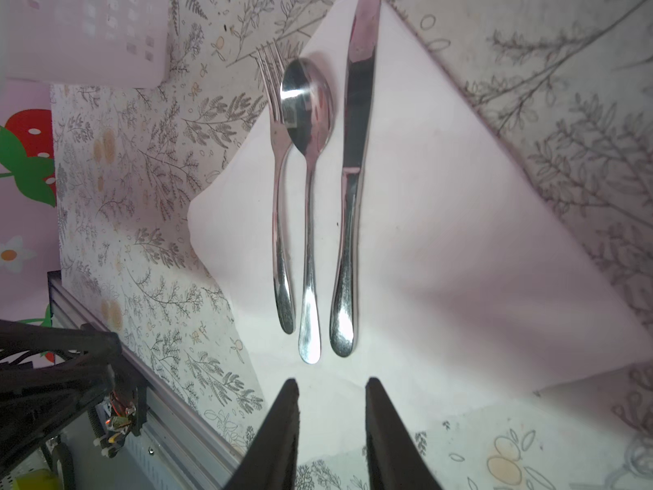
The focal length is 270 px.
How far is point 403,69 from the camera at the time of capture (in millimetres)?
126

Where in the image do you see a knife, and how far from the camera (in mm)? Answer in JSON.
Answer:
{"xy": [352, 191], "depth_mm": 146}

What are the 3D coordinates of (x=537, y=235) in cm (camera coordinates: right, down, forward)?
(8.1, -0.3, 10.3)

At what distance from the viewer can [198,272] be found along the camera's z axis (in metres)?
0.246

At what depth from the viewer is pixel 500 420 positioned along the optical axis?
0.118 m

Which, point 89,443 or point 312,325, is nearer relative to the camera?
point 312,325

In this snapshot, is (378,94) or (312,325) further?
(312,325)

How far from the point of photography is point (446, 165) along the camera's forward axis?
11.9cm

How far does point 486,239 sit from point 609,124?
0.170 ft

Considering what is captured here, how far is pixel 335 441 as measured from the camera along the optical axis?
17.3cm

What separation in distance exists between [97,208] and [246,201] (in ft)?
1.020

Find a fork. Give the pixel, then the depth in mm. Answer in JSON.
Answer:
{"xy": [279, 191], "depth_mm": 176}

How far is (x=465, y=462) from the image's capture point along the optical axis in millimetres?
128

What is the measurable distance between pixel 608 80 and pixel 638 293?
68 millimetres

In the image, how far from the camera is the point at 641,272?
89 millimetres

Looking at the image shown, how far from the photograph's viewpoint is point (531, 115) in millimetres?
102

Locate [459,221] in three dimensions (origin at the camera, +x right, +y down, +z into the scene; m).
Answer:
(0.058, -0.009, 0.118)

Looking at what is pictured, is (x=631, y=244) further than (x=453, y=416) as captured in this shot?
No

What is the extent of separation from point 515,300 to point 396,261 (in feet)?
0.167

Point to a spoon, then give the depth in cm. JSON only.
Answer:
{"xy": [309, 212], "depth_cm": 16.4}
